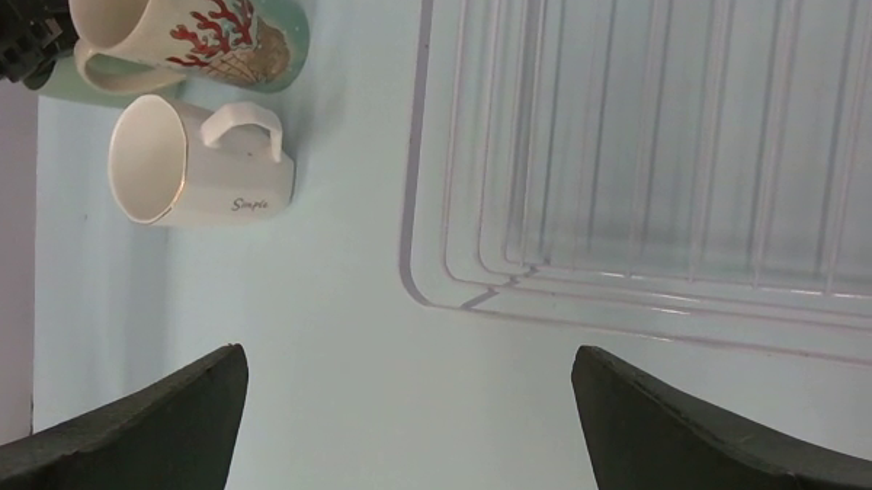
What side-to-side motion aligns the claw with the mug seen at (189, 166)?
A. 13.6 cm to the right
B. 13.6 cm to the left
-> B. 13.6 cm to the left
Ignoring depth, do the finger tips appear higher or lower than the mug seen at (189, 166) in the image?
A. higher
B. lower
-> B. lower
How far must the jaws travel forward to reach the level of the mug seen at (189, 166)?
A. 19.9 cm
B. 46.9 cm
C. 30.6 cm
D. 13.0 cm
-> A. 19.9 cm
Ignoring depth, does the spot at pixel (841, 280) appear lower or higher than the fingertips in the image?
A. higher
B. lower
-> A. higher
